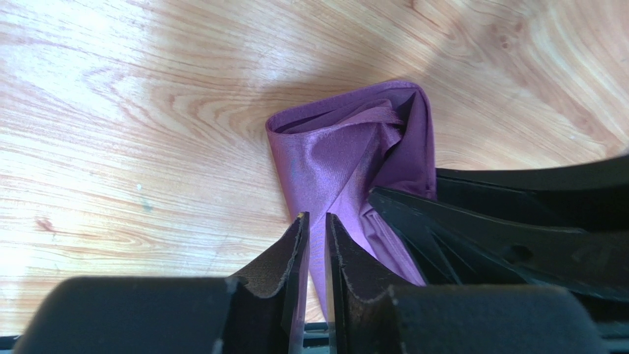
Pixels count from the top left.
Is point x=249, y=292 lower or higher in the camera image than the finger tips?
lower
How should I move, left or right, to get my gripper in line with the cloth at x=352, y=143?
right
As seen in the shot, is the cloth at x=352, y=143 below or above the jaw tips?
above
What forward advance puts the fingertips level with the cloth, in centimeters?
4.5
